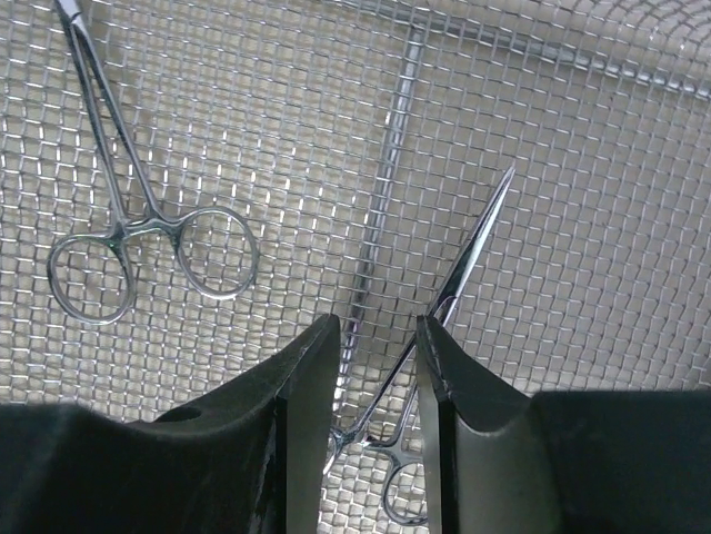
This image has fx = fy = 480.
how far between point [168, 61] and point [534, 91]
Use mm. Roughly is fine. Leave out the unit.
=> 110
Which is further off, point [61, 419] or point [527, 179]?
=> point [527, 179]
I want to know how far point [412, 404] is from the camera. Use mm. Roughly is fine. Leave out the unit.
=> 166
Determine whether point [168, 61] is located at a distance greater than 70 mm from the camera. (Y/N)
=> Y
Guess how far point [534, 91] is from the lens. Use mm. Roughly is fine. Leave out the unit.
=> 144
From the viewpoint of this shot, is point [71, 386] under 370 mm away? (Y/N)
=> Y
Point [71, 386] to point [138, 352], how far? Use mm. Roughly is fine. Leave out the unit.
=> 25
